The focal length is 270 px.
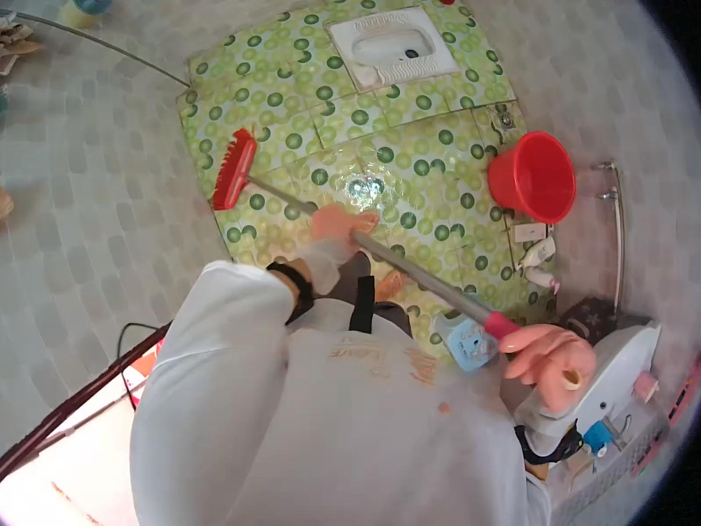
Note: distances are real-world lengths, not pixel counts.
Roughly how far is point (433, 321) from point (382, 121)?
0.955 m

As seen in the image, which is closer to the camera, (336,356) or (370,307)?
(336,356)

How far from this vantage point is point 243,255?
47.23 inches

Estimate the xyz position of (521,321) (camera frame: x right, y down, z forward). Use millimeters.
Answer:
(978, 331, 1270)

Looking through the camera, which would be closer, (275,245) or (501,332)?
(501,332)

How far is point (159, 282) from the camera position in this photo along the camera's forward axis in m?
0.682

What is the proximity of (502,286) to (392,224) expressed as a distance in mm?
667

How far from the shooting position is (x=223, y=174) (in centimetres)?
108.5

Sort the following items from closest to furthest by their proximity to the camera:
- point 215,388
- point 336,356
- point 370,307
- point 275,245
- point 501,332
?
point 215,388, point 336,356, point 501,332, point 370,307, point 275,245

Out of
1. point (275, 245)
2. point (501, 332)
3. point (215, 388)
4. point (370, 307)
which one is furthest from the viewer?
point (275, 245)

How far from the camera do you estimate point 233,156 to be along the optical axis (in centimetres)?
107.2

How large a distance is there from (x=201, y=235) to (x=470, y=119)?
1358 mm

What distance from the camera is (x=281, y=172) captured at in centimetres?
110.6

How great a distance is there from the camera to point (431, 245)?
3.931 feet

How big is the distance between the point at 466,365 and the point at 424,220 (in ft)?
2.286

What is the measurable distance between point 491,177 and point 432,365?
46.59 inches

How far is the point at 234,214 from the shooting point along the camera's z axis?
1168 mm

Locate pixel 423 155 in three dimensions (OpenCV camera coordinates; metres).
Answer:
(0.334, -0.471, 1.098)

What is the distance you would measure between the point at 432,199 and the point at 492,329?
3.223 feet

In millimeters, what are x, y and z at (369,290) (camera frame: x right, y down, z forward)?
(34, 49, 482)

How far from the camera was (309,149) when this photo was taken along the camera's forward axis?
1.083 meters

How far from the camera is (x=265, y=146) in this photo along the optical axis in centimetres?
106.6
